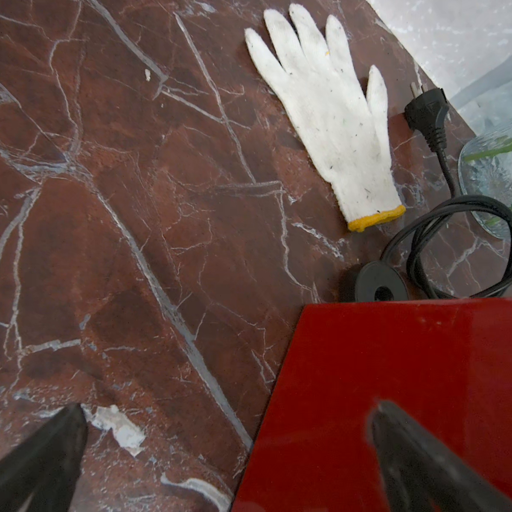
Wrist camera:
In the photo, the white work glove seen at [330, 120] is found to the right of the gripper.
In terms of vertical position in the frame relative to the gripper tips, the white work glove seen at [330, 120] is further up.
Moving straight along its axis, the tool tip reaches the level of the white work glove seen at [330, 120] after 216 mm.
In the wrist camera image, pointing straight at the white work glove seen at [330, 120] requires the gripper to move up.
